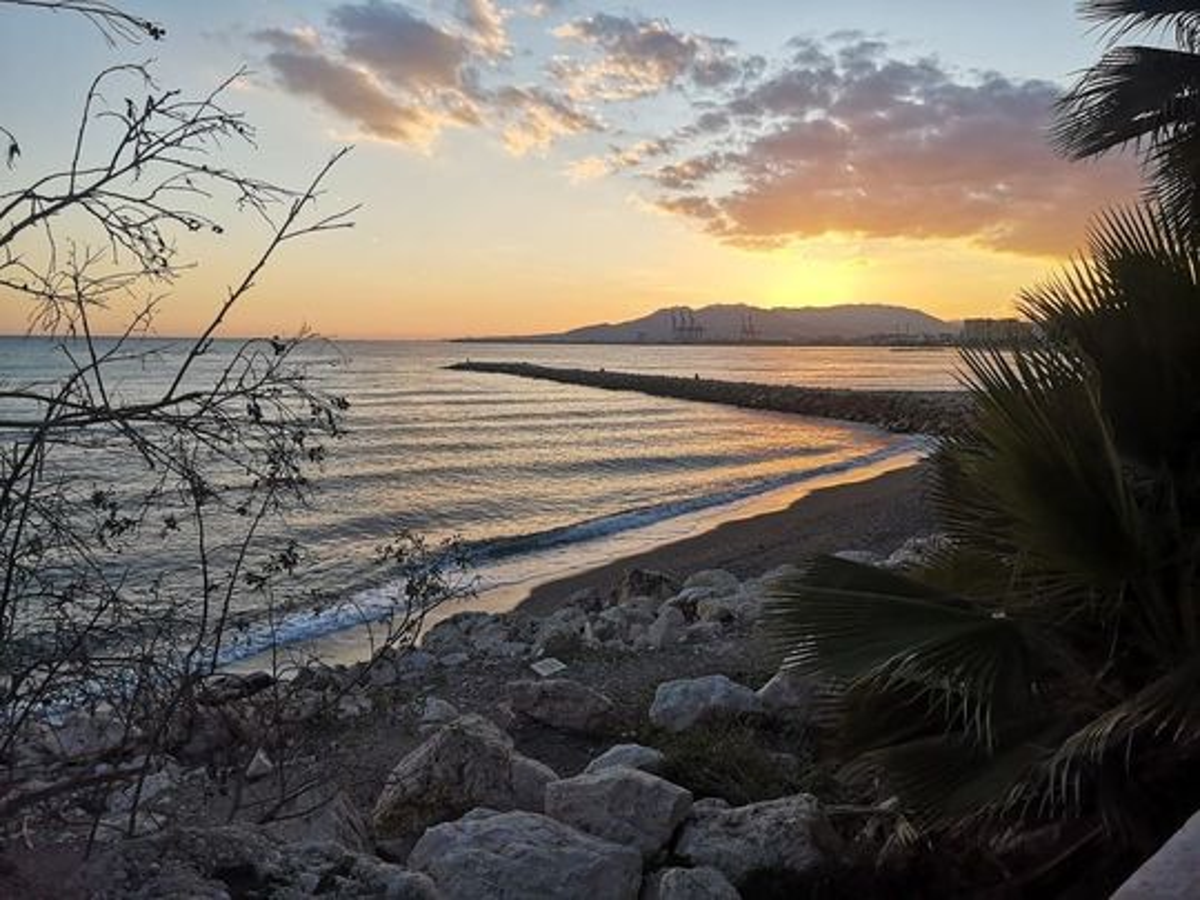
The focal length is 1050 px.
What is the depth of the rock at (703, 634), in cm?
964.5
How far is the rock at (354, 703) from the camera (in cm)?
795.7
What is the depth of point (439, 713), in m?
7.525
